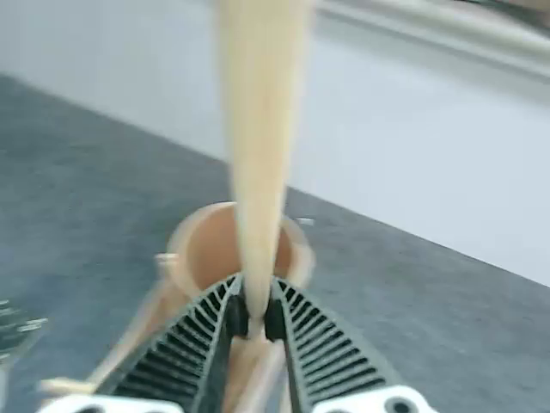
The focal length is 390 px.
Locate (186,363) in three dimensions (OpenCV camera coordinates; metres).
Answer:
(-0.023, 0.036, 0.090)

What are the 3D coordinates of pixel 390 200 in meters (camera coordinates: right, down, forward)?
(0.134, -0.009, 0.494)

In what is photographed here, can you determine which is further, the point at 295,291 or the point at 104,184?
the point at 104,184

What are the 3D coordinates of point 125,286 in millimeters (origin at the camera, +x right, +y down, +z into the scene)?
(-175, 87, 423)

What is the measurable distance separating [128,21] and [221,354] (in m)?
0.481

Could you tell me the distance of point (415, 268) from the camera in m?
0.473

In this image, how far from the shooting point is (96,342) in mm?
378

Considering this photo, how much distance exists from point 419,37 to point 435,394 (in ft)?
1.081

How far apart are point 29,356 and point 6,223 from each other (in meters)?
0.187

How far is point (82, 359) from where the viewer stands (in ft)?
1.202

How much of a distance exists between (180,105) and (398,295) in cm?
37.4

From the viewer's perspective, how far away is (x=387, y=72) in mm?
385

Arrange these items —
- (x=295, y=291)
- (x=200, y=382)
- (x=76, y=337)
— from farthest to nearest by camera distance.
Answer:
(x=76, y=337) → (x=295, y=291) → (x=200, y=382)

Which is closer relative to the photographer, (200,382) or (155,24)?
(200,382)

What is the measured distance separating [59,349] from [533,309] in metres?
0.505

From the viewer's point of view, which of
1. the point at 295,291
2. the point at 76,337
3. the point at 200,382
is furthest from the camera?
the point at 76,337

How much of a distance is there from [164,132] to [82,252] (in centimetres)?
21.7

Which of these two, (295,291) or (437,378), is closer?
(295,291)

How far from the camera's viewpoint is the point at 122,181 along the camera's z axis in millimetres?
541

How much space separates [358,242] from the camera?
49.6cm

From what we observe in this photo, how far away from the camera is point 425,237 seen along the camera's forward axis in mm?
506

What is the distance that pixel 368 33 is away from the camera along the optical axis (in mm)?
365

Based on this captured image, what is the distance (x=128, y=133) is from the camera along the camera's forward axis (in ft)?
2.013
